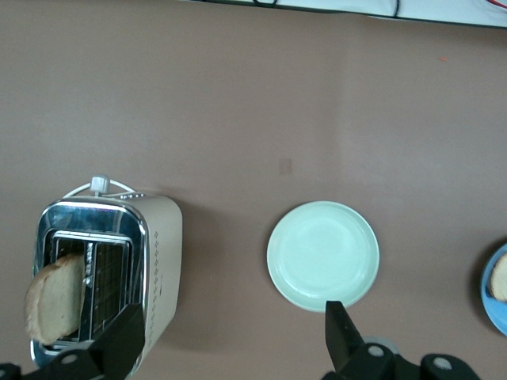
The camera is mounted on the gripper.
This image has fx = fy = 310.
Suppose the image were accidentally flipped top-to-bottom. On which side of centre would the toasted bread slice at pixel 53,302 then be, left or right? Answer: left
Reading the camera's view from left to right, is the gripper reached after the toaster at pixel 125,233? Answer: yes
